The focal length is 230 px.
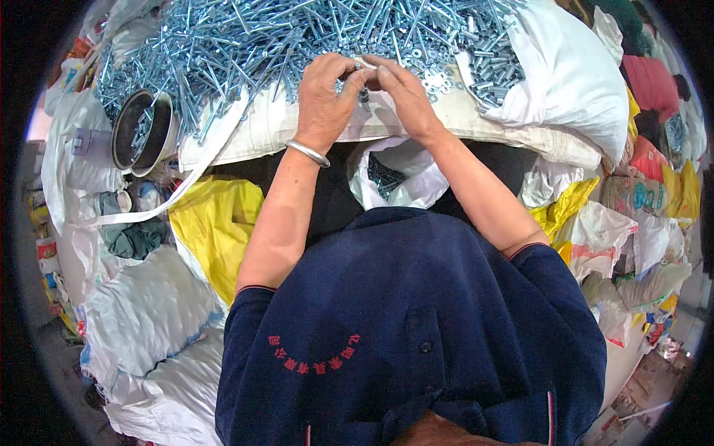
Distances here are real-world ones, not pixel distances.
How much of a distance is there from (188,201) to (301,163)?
45.2 cm

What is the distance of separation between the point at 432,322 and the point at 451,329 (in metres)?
0.022

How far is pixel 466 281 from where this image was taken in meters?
0.230

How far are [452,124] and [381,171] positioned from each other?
1.560 feet

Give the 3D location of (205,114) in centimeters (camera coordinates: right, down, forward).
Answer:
(-34.1, -22.1, 35.0)

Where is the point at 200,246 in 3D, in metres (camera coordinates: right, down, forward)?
(-0.405, 0.063, 0.440)

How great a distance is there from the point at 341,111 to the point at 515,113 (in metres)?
0.318

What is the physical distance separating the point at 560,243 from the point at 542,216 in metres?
0.235

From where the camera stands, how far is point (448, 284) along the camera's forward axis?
231mm

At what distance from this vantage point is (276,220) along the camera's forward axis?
273mm

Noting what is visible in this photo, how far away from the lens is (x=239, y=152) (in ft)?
1.205

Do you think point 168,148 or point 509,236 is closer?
point 509,236

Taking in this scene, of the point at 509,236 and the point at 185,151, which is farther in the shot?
the point at 185,151

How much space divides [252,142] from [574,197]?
3.174 ft

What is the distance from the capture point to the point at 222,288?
0.451 m

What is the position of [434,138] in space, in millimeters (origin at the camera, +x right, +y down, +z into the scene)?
(88, -109, 283)

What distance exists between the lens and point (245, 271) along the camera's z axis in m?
0.280

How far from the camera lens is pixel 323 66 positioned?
216 millimetres

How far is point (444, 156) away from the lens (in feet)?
0.947

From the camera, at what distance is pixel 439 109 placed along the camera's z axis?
37.0 cm
